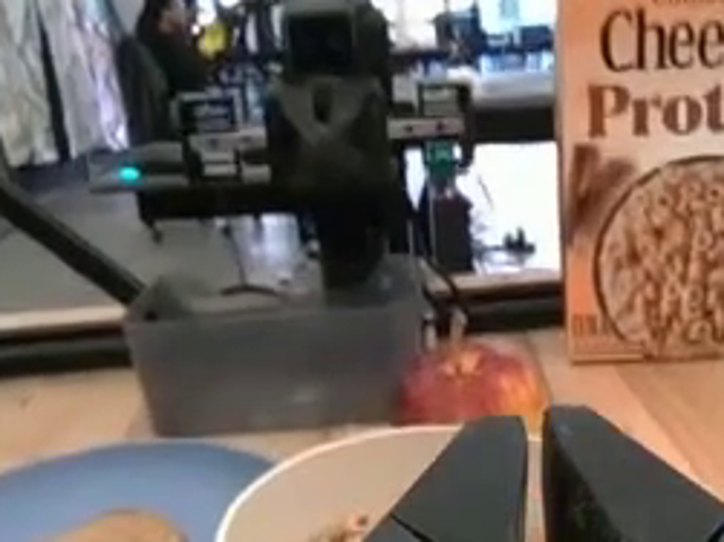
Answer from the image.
**delta depth the surface at <301, 341> vs the surface at <468, 381>?
[1] 3.4 inches
[2] 0.9 inches
[3] 6.5 inches
[4] 1.7 inches**
[3]

**Depth reading at the surface at <237, 514>?
[1] 13.6 inches
[2] 6.5 inches**
[1]

**At what distance from the camera does the surface at <517, 102> appear?
[1] 47.7 inches
[2] 22.6 inches
[3] 100.8 inches
[4] 212.8 inches**
[1]

**State how much farther from the camera the surface at <344, 278> is than the surface at <367, 47>.
[1] 2.6 inches
[2] 5.4 inches
[3] 1.8 inches
[4] 3.8 inches**
[4]

**Depth to the surface at <96, 520>, please.
[1] 6.7 inches
[2] 18.4 inches
[3] 11.1 inches
[4] 4.0 inches**
[2]

**How far is it from the surface at <237, 514> over to the surface at <96, 520>?
[1] 1.8 inches
[2] 11.0 inches
[3] 6.0 inches
[4] 3.3 inches**
[3]

